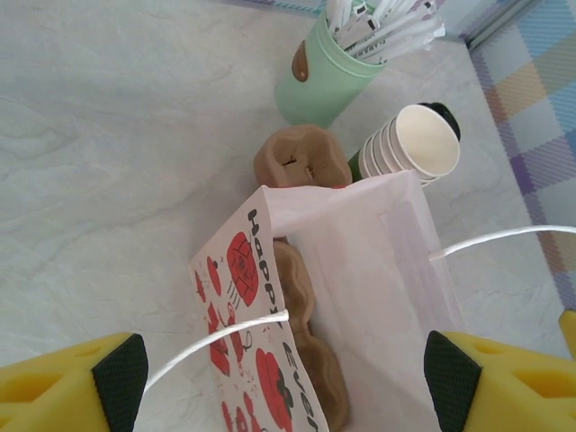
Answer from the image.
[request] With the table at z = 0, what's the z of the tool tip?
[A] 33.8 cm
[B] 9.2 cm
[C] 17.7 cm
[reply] [A]
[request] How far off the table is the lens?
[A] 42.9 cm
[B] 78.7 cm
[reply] [A]
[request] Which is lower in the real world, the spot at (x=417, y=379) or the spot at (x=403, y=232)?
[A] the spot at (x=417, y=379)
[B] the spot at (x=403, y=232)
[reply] [A]
